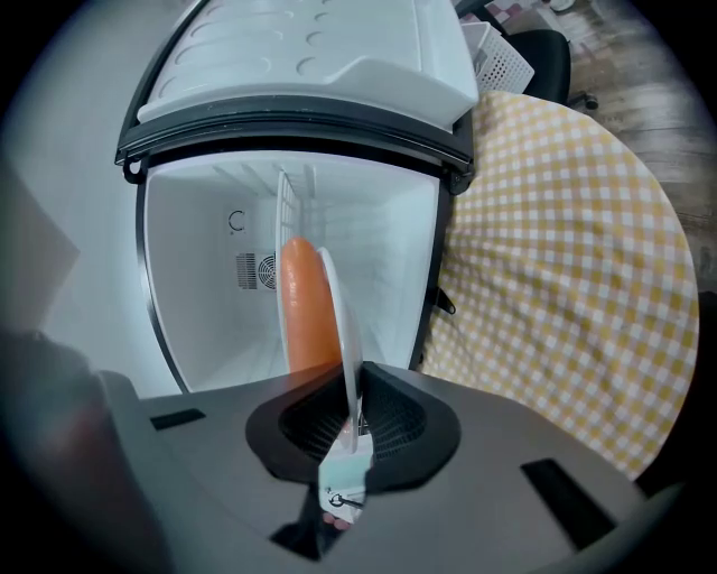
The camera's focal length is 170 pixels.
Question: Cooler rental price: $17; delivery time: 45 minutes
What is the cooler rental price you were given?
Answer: 17 dollars

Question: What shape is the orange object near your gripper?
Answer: It is long with a rounded end.

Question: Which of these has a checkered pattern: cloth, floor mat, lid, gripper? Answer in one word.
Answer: Cloth

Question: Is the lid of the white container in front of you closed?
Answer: No, the lid is open.

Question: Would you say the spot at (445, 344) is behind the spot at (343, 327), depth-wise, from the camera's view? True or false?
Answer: True

